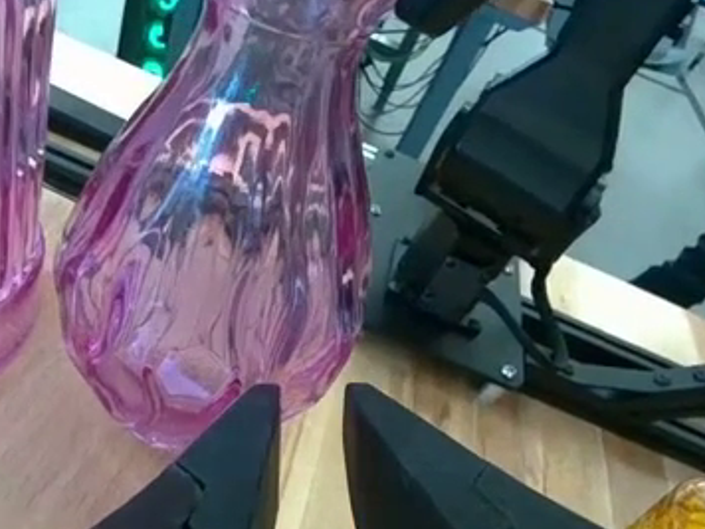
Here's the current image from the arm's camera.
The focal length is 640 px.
Q1. Where is the ribbed pink vase at (212, 256) vertically relative to where my hand is pointing, in the wrist camera image? Measure in cm.
A1. 2.9cm up

Q2. How far should you strafe to line up with the ribbed pink vase at (212, 256)? Measure in cm.
A2. 1.7cm to the left

